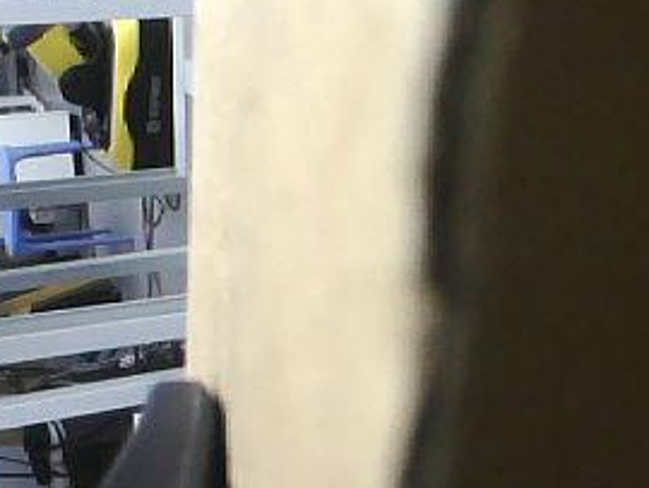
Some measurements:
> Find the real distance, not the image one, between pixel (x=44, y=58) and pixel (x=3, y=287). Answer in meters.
around 0.950m
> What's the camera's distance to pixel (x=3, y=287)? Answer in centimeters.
around 263.1cm
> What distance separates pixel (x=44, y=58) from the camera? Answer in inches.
around 131.4in
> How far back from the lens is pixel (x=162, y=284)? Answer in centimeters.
around 296.6cm
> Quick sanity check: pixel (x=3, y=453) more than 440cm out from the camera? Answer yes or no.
no
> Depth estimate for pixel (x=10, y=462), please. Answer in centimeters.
around 241.1cm
